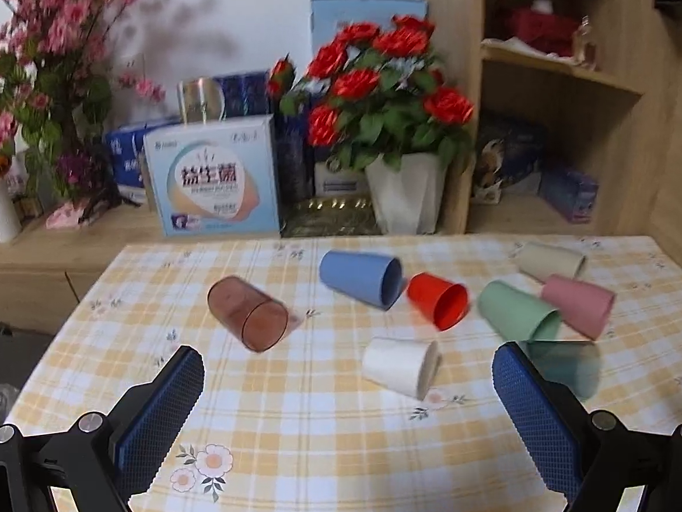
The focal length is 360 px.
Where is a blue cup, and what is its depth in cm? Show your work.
Location: (369, 278)
Edge pixels: (355, 298), (368, 253)
Size in the image = sqrt((368 - 355)^2 + (298 - 253)^2) = 47 px
Actual size: about 6.4 cm
Distance from the camera = focal length * actual size / size in the image = 360 * 6.4 / 47 = 49.0 cm
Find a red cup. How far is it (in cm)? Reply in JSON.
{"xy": [430, 288], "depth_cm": 44.6}
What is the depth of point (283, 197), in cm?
85.5
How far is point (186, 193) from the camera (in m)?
0.699
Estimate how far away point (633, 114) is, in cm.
56.2
